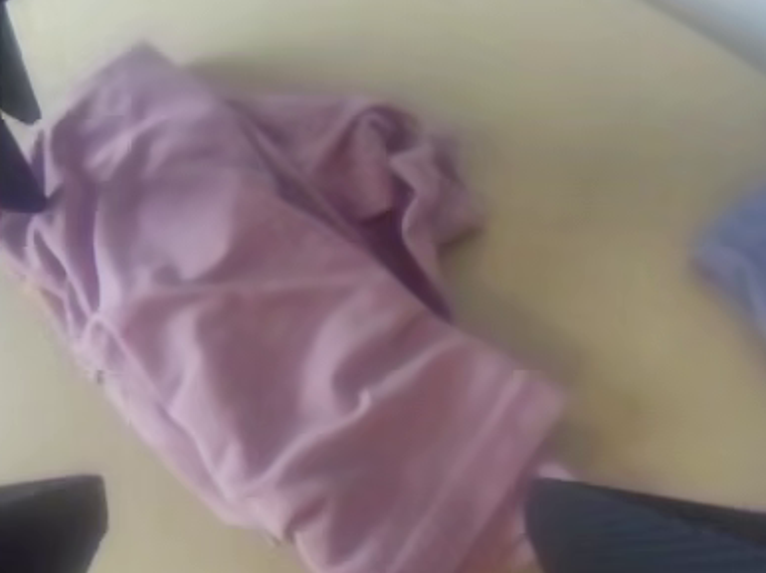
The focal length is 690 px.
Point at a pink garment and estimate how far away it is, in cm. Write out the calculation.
Position in the image: (223, 253)
Endpoints: (150, 445), (465, 192)
Span in the image = sqrt((465 - 150)^2 + (445 - 192)^2) = 404 px
Physical span ≈ 18.2 cm
Distance = focal length * physical span / span in the image = 690 * 18.2 / 404 = 31.1 cm
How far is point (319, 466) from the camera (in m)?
0.259
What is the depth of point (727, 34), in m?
0.526
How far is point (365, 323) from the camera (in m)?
0.277
